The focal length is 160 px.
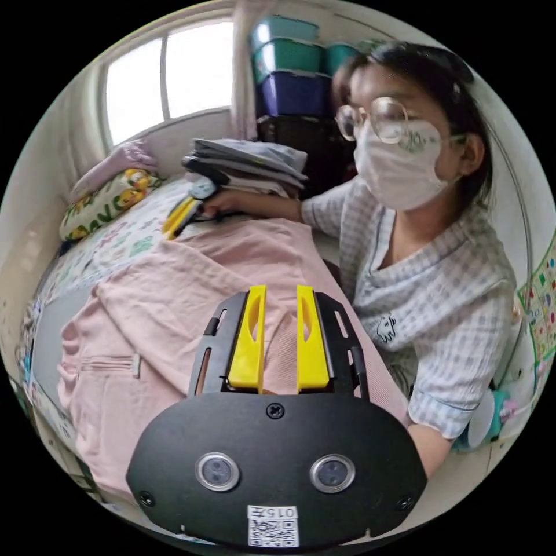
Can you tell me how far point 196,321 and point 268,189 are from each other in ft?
2.539

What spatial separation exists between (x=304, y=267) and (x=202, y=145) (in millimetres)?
810

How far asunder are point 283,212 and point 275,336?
0.659m

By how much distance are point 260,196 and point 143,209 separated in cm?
131.1

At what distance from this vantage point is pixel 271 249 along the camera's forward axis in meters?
0.557

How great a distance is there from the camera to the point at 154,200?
129.6 cm

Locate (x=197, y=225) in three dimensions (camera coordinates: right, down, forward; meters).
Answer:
(-0.463, -0.323, 0.819)

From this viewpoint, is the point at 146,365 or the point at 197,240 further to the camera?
the point at 197,240

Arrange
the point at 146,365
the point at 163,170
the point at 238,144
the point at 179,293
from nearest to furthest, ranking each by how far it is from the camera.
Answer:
the point at 146,365 < the point at 179,293 < the point at 238,144 < the point at 163,170

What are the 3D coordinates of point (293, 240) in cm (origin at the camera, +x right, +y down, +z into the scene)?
(5.5, -16.2, 61.1)

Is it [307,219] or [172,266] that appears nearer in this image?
[172,266]

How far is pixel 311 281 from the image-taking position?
49.1 centimetres

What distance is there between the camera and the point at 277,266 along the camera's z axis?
52.8 centimetres

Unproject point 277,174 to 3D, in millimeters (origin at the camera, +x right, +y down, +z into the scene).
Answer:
(-13, -593, 777)

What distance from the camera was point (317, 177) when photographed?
173.9 cm

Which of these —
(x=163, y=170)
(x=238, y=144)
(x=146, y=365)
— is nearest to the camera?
(x=146, y=365)

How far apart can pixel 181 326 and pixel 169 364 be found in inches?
4.34

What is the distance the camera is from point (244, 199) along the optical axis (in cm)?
77.6

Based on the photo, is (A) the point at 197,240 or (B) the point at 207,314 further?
(A) the point at 197,240

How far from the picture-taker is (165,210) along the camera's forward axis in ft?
3.400

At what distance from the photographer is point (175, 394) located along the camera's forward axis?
0.288 m

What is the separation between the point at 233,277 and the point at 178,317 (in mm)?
205

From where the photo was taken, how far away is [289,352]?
34.9cm
